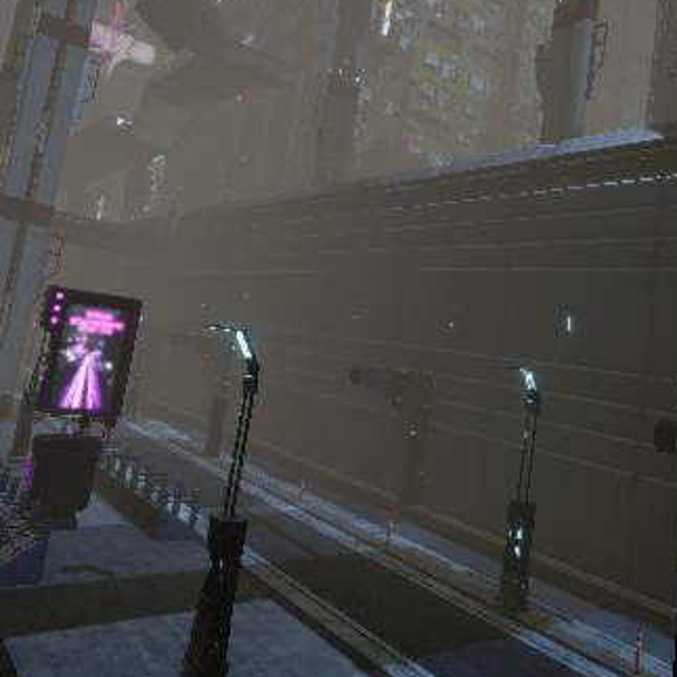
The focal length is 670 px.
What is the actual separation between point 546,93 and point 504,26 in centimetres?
4278

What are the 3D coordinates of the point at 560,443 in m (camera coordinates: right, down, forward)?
(7.08, 3.28, 20.82)

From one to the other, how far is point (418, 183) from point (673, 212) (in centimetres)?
1313

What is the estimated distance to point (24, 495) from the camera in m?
17.2

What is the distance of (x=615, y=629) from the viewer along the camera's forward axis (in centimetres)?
1550

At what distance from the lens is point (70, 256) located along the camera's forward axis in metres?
77.9

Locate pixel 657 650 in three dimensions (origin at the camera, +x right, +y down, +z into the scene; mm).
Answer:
(7003, 6778, 14524)

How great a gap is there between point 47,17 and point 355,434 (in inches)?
969

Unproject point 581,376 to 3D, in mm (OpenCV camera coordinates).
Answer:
(7676, 1167, 20379)

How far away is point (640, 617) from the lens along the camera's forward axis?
1644 cm

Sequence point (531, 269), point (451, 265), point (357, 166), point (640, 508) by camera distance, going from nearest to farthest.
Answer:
point (640, 508), point (531, 269), point (451, 265), point (357, 166)

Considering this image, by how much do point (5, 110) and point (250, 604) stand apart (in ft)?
123

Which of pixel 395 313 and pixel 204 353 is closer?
pixel 395 313

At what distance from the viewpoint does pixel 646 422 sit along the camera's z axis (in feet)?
60.3

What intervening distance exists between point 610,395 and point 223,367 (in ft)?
84.9

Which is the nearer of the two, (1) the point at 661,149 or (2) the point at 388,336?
(1) the point at 661,149

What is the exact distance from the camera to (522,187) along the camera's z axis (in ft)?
78.5

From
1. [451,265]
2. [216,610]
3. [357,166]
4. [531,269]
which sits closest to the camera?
[216,610]

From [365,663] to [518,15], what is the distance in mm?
67069

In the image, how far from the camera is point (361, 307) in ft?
102

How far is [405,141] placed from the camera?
5868 centimetres

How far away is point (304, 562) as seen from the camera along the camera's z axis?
714 inches

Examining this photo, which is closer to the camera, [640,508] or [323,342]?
[640,508]
